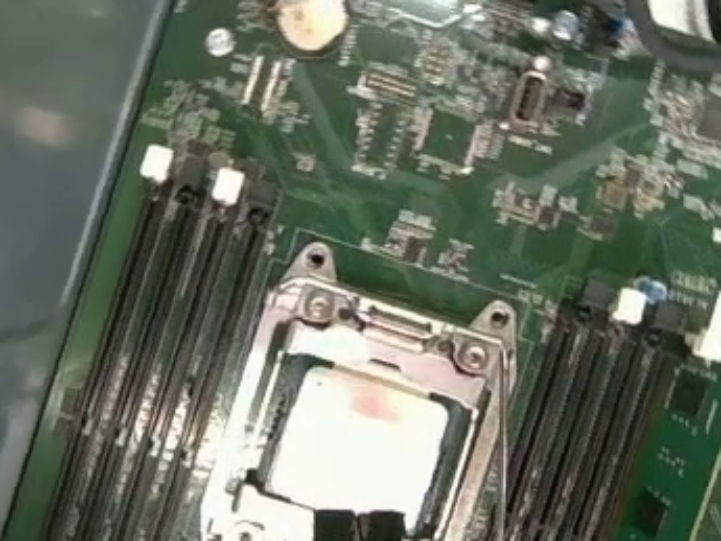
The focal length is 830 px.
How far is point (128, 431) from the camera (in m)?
0.24
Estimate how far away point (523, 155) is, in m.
0.24
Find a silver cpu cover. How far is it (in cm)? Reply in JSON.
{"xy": [368, 406], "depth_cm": 23.4}
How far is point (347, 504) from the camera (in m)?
0.23
